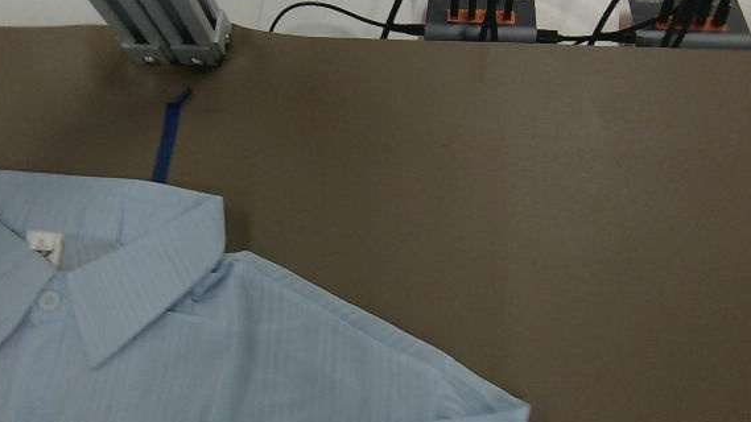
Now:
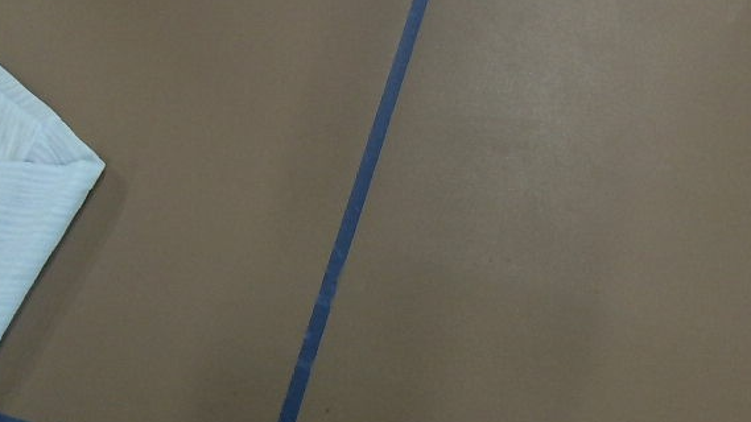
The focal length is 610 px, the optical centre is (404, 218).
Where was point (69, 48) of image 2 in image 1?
[435, 277]
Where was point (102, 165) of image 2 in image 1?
[525, 406]
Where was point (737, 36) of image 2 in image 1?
out of view
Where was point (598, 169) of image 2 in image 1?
out of view
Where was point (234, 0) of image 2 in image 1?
[590, 189]
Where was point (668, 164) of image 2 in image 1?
out of view
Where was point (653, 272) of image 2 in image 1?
out of view
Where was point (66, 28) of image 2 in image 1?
[424, 256]
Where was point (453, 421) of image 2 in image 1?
out of view
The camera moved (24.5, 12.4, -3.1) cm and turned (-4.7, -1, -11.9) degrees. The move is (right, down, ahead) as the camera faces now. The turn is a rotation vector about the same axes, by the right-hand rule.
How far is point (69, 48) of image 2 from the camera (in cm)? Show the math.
Same point in image 1: (435, 277)
Lens distortion: small
Without the rotation = (435, 277) rotated by (4.7, 1, 11.9) degrees = (438, 233)
Shift in x = 438 − 69 = 369 px
Pixels from centre = 438 − 404 = 34 px
Depth = (focal length × move right − pixels from centre × move ahead) ÷ shift = (610 × 24.5 − 34 × (-3.1)) ÷ 369 = (14945 − (-105.4)) ÷ 369 = 15050.4 ÷ 369 = 40.8 cm
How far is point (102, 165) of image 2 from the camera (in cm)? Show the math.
Same point in image 1: (525, 406)
Lens distortion: small
Without the rotation = (525, 406) rotated by (4.7, 1, 11.9) degrees = (498, 375)
Shift in x = 498 − 102 = 396 px
Pixels from centre = 498 − 404 = 94 px
Depth = (focal length × move right − pixels from centre × move ahead) ÷ shift = (610 × 24.5 − 94 × (-3.1)) ÷ 396 = (14945 − (-291.4)) ÷ 396 = 15236.4 ÷ 396 = 38.5 cm
